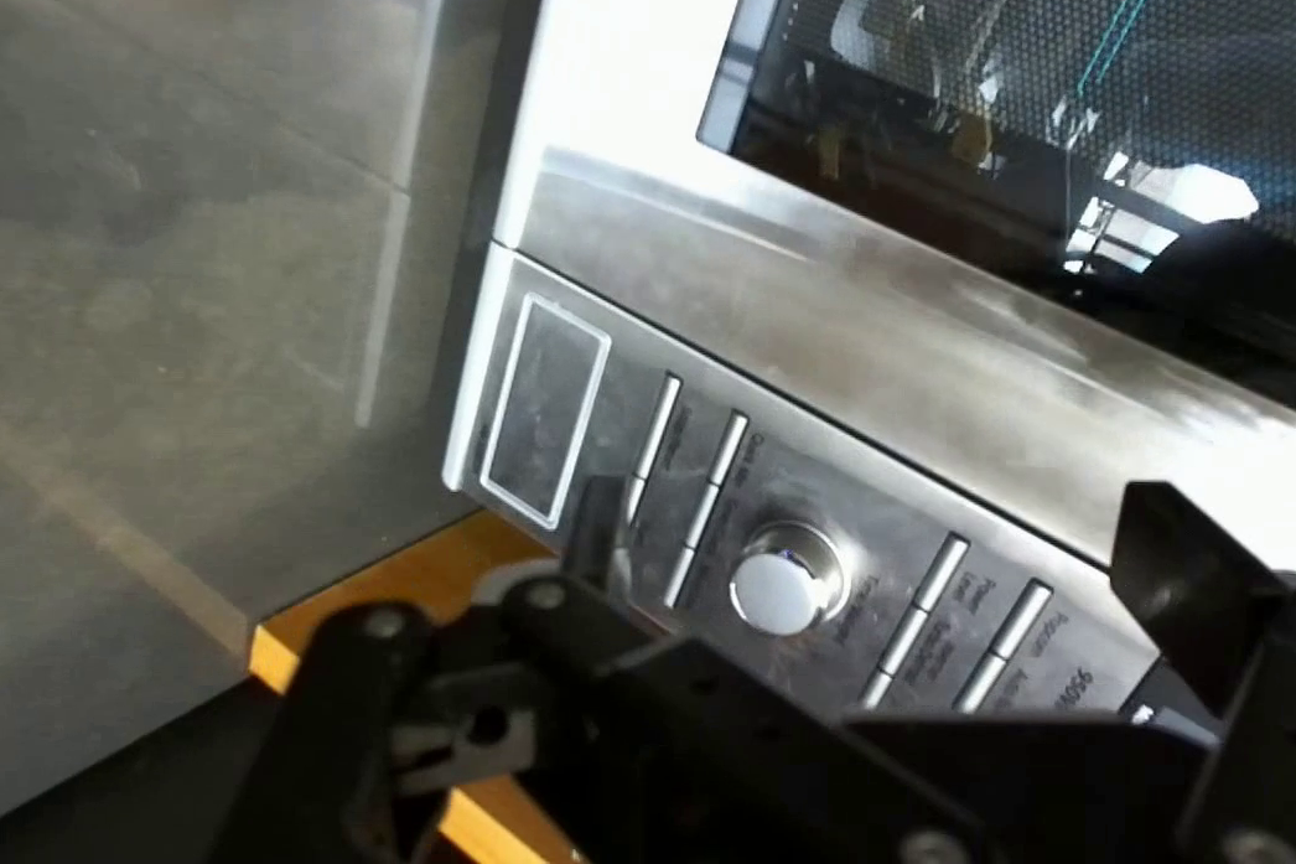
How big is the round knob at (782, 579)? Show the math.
Real size: about 3.0 cm
Edges: (733, 604), (836, 553)
Apparent size = sqrt((836 - 733)^2 + (604 - 553)^2) = 115 px
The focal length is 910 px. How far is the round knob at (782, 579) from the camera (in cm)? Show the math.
Distance = focal length * real size / apparent size = 910 * 3.0 / 115 = 23.7 cm
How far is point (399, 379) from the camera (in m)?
0.29
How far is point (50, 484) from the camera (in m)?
0.20
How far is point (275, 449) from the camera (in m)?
0.26
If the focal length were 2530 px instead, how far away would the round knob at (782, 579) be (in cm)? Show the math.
Distance = focal length * real size / apparent size = 2530 * 3.0 / 115 = 66.0 cm
